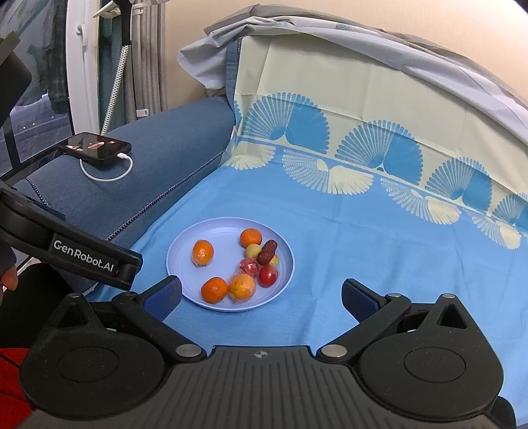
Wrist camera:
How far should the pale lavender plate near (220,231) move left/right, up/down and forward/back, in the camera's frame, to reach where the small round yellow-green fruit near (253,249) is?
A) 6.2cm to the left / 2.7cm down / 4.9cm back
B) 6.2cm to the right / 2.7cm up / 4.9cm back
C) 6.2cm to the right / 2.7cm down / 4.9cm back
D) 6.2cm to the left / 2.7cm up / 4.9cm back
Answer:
C
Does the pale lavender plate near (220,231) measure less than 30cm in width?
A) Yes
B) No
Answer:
A
